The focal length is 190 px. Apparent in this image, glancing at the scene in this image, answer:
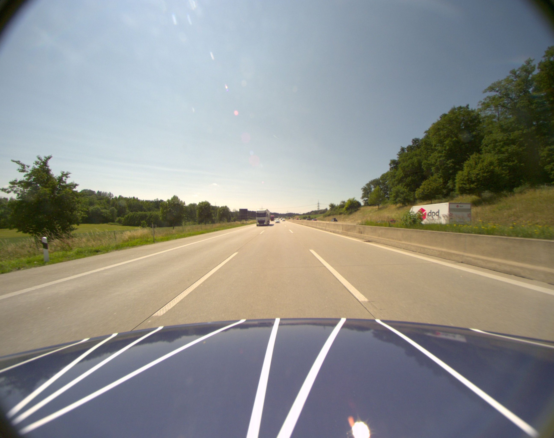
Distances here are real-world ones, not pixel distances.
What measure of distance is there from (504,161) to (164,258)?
61681 mm

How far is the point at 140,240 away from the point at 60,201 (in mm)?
10398

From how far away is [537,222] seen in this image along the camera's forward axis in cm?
2245

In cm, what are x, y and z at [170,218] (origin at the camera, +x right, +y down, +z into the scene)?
(-2222, -54, 4005)

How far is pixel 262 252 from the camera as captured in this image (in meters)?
9.74

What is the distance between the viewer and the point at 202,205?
54356mm

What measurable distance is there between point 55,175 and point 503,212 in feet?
180

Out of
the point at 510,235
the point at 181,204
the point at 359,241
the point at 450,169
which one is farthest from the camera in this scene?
the point at 450,169

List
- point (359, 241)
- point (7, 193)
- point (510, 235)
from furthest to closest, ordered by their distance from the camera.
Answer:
point (7, 193), point (359, 241), point (510, 235)

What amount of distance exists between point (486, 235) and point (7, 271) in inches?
655

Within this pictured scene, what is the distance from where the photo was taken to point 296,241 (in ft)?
45.7

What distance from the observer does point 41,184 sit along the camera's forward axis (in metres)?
17.8

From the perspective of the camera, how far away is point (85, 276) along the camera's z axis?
6250mm

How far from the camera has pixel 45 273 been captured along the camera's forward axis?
677cm

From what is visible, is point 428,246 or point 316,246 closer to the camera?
point 428,246

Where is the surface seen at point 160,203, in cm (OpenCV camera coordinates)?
(-2400, -351, 3959)

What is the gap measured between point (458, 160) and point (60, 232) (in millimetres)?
82008

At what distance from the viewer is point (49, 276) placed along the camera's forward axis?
6.35m

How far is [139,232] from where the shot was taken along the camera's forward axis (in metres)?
18.2

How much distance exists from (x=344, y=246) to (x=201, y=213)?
165 feet

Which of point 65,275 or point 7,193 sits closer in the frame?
point 65,275

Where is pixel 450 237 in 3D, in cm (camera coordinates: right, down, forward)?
(585, 56, 659)

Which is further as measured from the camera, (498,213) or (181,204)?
(181,204)
